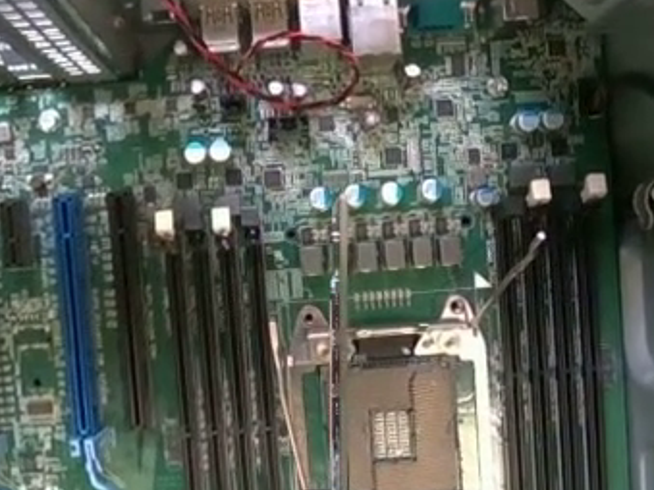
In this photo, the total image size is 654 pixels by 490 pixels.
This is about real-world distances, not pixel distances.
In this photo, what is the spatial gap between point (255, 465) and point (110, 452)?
5.7 centimetres

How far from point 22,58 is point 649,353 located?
24.7cm

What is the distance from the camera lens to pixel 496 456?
0.29m

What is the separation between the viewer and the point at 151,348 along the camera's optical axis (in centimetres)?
28.8

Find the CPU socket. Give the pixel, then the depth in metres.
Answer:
(409, 427), 0.292 metres

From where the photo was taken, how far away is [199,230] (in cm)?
27.6

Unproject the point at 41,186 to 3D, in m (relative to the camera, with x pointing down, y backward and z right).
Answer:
(-0.022, -0.287, -0.109)

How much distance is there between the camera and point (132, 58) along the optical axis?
287mm

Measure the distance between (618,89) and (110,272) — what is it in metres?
0.20

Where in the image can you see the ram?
(340,386)

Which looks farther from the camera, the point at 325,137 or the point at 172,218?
the point at 325,137

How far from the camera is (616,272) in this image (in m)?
0.30

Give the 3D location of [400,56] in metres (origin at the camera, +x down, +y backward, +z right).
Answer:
(-0.065, -0.274, 0.025)

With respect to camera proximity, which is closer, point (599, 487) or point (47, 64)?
point (47, 64)

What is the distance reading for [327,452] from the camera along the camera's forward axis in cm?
29.0

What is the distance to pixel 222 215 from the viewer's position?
274 mm

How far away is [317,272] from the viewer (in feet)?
0.95

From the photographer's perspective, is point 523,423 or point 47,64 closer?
point 47,64

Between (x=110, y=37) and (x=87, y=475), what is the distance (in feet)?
0.54
